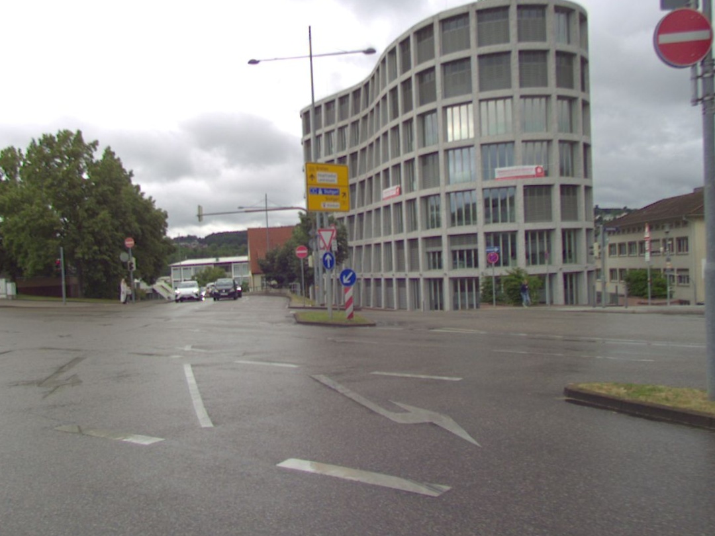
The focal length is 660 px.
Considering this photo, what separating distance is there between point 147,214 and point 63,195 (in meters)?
9.88

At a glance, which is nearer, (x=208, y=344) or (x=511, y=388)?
(x=511, y=388)

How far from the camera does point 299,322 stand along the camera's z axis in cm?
2210

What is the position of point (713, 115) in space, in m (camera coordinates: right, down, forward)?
(3.69, -1.54, 7.35)

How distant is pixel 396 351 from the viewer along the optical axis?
13794 mm

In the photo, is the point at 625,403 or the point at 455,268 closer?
the point at 625,403

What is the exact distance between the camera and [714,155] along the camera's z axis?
736cm

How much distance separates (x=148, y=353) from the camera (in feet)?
46.0

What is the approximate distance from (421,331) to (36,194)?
109ft

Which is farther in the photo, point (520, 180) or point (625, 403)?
point (520, 180)

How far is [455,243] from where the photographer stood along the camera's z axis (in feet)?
191

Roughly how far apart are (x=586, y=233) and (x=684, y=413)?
2257 inches

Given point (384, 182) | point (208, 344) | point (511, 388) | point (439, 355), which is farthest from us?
point (384, 182)

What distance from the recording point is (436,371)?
10.9m

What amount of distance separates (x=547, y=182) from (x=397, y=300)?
1800 centimetres

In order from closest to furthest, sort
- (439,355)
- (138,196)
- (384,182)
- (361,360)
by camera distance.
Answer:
1. (361,360)
2. (439,355)
3. (138,196)
4. (384,182)

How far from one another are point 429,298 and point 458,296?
3.56 m

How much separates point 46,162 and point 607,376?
42284mm

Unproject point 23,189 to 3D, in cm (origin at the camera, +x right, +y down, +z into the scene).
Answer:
(-2235, -513, 4247)

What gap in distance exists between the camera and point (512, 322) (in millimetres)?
21908

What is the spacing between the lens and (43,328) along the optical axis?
2290 centimetres

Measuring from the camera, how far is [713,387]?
890cm

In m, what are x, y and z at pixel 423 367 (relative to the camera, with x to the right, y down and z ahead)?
(1.10, 1.64, 11.29)
